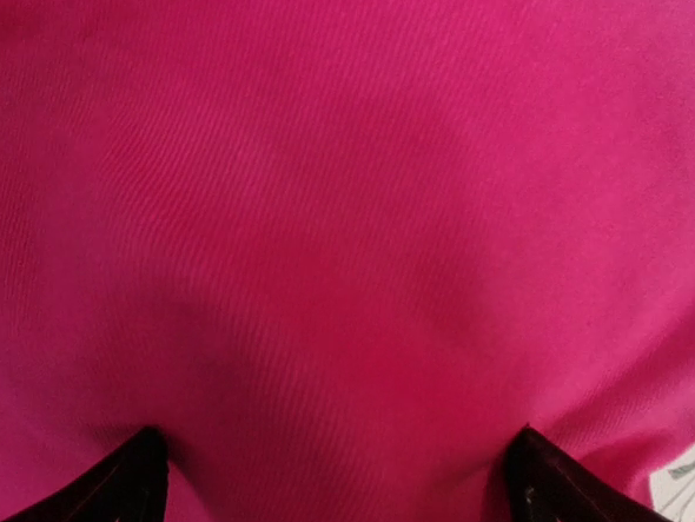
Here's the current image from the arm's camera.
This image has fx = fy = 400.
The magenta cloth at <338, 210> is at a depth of 0.081 m.
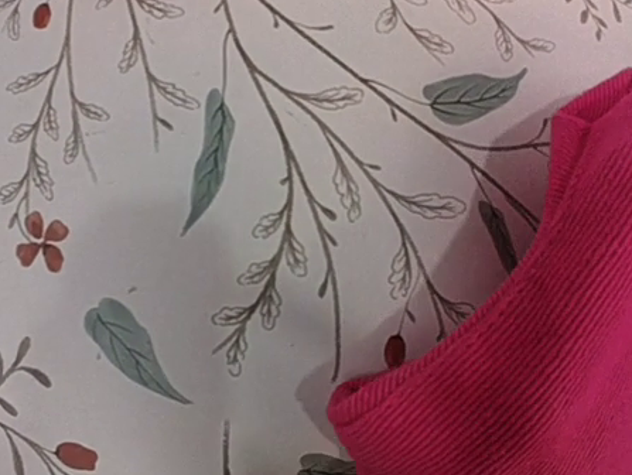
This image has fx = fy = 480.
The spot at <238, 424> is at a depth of 0.108 m.
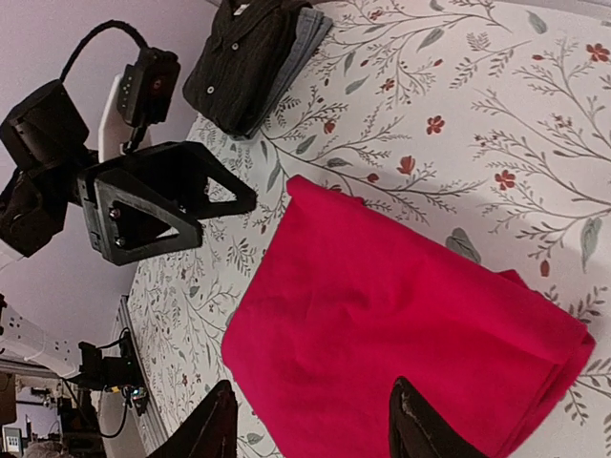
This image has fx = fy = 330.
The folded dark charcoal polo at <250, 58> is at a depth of 0.379 m.
